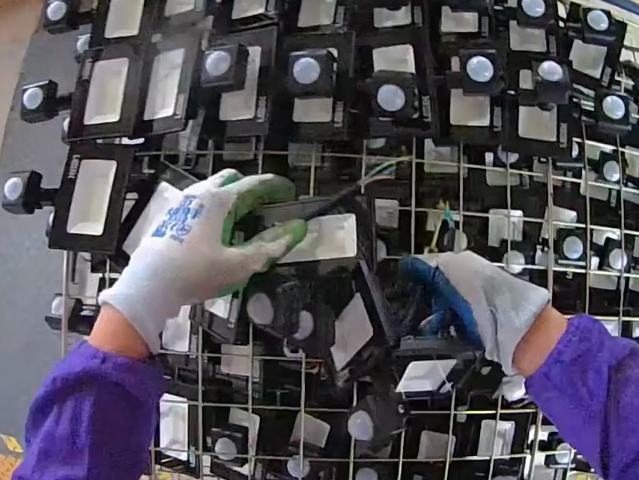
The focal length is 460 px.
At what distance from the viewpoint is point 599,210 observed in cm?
52.4

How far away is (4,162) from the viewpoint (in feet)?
4.19

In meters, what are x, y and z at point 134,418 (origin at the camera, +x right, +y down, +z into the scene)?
(-0.127, 0.118, 0.280)

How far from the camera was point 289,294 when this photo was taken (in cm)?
32.8

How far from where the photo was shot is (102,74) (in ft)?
1.40

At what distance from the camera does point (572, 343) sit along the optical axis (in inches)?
11.40

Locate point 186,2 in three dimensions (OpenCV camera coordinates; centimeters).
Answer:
(-14.8, -27.2, 45.7)

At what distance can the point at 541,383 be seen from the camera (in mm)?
299

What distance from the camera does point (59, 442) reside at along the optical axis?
0.816 ft

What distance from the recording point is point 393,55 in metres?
0.43

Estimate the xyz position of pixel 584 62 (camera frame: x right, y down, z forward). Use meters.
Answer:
(0.297, -0.215, 0.440)

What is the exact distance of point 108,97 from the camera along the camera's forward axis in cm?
42.4
